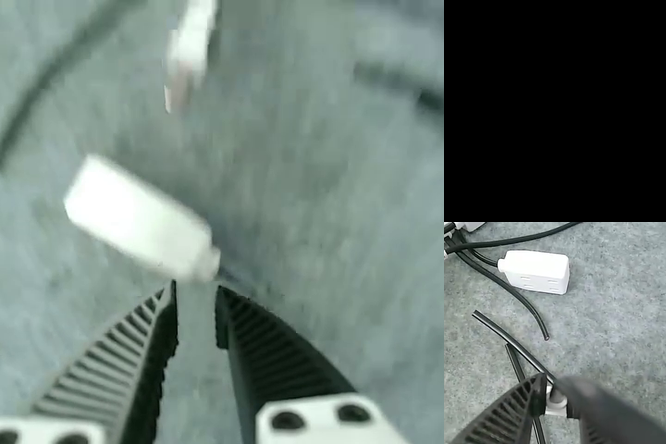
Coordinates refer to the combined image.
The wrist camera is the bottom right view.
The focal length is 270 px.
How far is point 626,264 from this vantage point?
0.807ft

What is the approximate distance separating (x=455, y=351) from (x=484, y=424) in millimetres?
142

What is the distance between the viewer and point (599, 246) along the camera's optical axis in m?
0.254

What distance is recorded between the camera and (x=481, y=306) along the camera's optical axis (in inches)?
9.19

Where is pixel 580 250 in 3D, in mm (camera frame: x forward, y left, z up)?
(253, -23, 76)

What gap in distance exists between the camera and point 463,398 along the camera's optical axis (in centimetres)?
20.8

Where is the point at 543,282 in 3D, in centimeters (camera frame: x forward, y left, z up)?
(22.3, 0.9, 4.1)

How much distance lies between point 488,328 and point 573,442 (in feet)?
0.361

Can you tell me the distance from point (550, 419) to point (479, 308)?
0.354ft

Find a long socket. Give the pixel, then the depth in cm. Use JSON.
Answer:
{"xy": [536, 273], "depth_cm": 21.5}

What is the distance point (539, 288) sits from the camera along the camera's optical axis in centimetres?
23.2

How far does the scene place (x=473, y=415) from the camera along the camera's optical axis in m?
0.203

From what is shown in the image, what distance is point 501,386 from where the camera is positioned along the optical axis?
0.681 ft

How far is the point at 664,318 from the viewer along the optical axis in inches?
8.80

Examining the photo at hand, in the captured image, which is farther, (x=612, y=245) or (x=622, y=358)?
(x=612, y=245)

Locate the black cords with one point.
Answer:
(506, 284)

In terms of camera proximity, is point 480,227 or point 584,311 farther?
point 480,227

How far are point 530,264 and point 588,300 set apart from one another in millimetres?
56

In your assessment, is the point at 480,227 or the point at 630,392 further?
the point at 480,227
